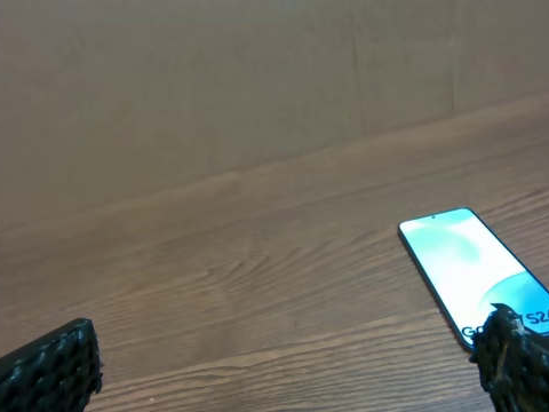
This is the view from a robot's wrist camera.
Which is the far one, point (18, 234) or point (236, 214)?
point (18, 234)
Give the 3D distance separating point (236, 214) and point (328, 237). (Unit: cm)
around 14.7 cm
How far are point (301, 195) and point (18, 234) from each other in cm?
around 49.1 cm
